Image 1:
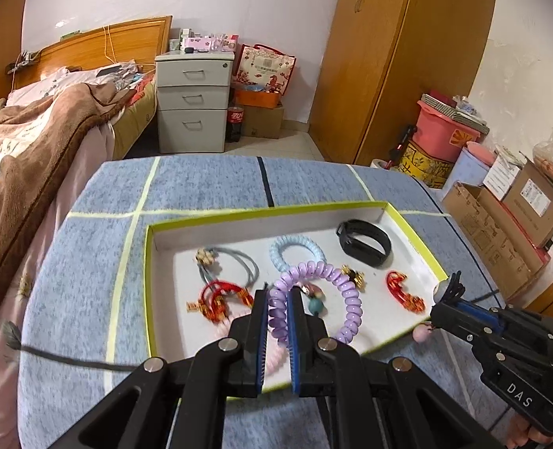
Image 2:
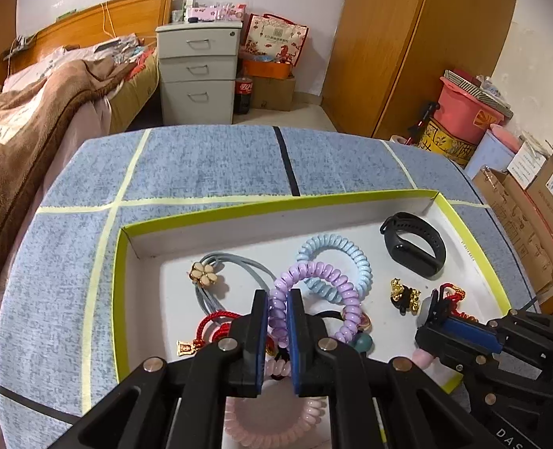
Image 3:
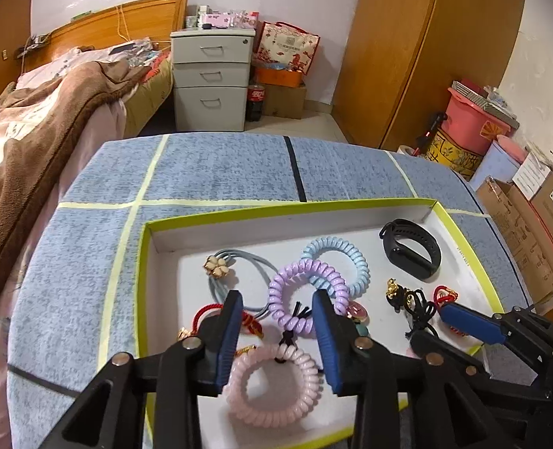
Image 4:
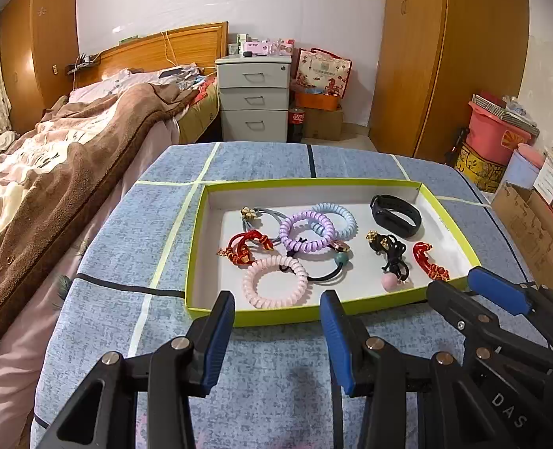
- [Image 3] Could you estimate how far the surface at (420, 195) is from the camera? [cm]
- around 27.5 cm
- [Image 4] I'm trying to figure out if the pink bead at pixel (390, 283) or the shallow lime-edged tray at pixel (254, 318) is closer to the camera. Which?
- the shallow lime-edged tray
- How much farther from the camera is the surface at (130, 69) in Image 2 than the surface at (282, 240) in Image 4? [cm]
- 52.5 cm
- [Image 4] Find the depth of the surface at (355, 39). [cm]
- around 125.1 cm
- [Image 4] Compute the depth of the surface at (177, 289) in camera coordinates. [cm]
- around 19.6 cm
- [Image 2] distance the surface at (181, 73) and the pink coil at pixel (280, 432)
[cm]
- around 128.3 cm
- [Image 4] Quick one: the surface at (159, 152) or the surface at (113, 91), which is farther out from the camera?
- the surface at (113, 91)
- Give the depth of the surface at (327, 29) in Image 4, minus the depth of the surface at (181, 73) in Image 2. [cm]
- 28.0 cm
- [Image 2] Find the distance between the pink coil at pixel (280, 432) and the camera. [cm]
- around 9.2 cm
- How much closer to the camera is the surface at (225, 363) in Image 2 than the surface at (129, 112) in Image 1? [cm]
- 74.1 cm
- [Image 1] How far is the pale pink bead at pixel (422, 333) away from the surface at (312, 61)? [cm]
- around 177.8 cm
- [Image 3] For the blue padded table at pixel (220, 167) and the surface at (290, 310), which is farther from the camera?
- the blue padded table at pixel (220, 167)
